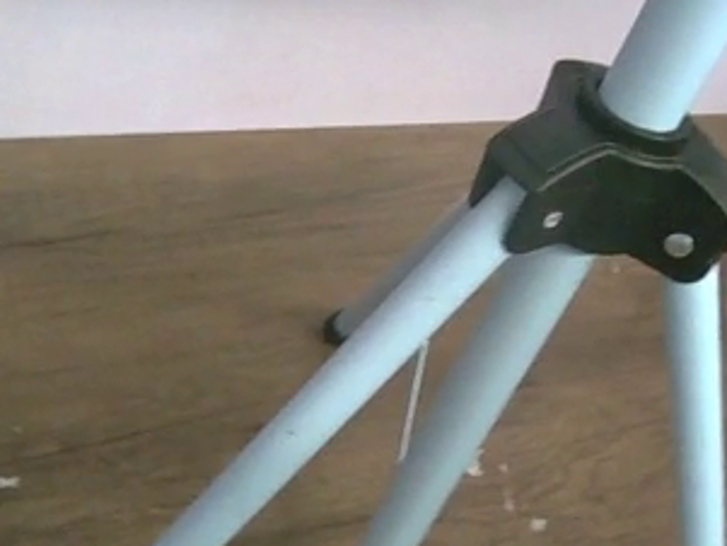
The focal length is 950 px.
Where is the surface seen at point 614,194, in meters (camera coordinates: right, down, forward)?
(0.054, -0.017, 0.204)

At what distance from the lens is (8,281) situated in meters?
0.499

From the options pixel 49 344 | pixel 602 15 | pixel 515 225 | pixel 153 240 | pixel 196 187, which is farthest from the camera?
pixel 602 15

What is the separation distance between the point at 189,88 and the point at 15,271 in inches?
6.86

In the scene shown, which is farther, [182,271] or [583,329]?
[583,329]

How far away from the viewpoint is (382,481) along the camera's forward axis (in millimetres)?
472

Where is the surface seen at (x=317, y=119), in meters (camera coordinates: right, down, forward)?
(-0.032, -0.106, 0.679)

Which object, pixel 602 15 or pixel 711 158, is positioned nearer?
pixel 711 158

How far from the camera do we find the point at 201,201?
58.7 cm

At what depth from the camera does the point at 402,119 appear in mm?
714

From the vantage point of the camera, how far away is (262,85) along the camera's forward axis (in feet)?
2.092

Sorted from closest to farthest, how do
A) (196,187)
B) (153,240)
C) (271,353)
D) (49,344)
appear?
(49,344) → (271,353) → (153,240) → (196,187)

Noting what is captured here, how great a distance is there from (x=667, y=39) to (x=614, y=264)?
1.604ft

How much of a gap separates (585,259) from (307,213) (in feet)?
1.287

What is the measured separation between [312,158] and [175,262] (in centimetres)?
14.9

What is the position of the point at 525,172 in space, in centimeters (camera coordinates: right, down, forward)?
(3.3, -2.0, 19.7)

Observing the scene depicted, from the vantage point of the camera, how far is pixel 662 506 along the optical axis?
1.682 feet

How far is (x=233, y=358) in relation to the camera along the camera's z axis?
1.652 feet

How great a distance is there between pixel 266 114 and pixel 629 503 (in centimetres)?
34.7

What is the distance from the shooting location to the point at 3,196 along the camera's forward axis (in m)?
0.543

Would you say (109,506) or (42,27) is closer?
(109,506)

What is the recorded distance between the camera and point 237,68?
2.031 feet

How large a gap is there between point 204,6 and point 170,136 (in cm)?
9.0
